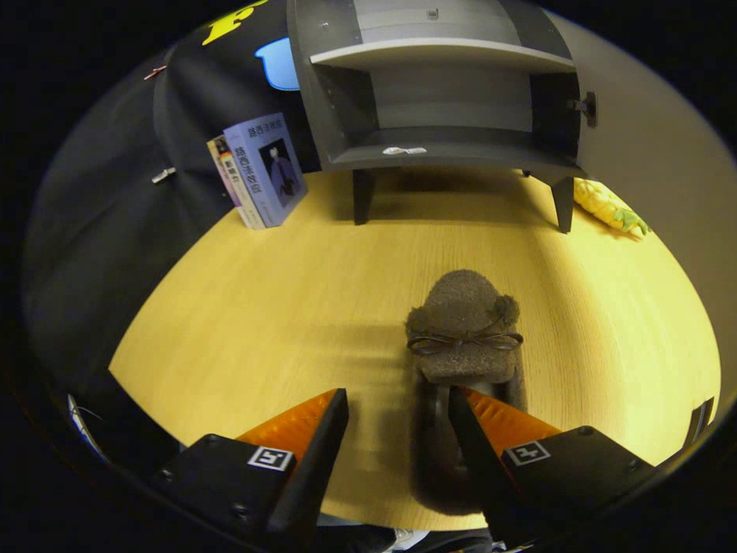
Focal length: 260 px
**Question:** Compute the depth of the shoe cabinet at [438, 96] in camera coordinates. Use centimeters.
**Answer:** about 41.3 centimeters

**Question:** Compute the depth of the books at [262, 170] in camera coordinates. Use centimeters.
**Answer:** about 41.0 centimeters

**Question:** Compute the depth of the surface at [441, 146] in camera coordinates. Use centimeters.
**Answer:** about 32.5 centimeters

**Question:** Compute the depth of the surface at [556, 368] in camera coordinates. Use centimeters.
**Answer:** about 17.9 centimeters

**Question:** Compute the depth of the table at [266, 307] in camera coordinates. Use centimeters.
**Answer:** about 32.6 centimeters

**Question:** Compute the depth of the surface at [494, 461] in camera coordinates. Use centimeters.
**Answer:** about 6.0 centimeters

